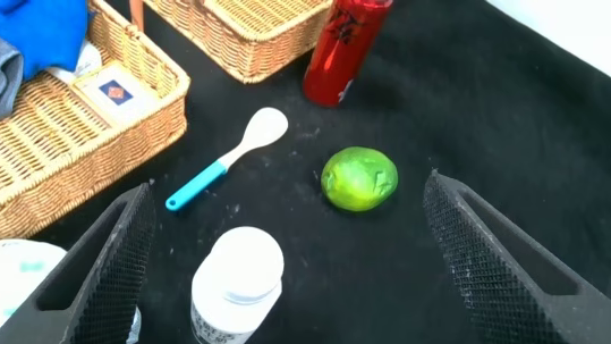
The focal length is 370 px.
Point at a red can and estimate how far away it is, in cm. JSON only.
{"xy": [346, 51], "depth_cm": 40.2}
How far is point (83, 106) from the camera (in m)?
0.394
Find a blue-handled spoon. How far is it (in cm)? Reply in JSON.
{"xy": [228, 159], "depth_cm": 39.5}
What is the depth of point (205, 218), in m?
0.364
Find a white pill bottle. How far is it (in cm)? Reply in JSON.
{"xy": [236, 290], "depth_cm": 19.2}
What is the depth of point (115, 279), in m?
0.089
